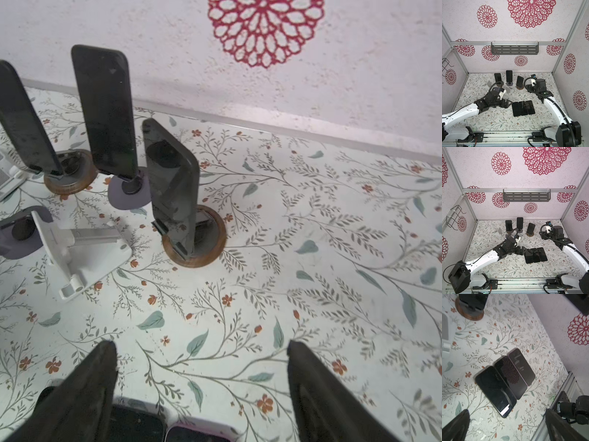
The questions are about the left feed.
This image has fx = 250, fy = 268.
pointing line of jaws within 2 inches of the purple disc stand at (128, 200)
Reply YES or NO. NO
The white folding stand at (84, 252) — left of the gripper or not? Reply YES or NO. YES
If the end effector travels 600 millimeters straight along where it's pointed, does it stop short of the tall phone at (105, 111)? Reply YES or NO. NO
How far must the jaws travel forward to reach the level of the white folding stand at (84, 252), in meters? 0.228 meters
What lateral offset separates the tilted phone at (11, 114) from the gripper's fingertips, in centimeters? left: 24.4 centimeters
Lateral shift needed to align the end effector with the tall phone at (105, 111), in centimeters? left: 11.4 centimeters
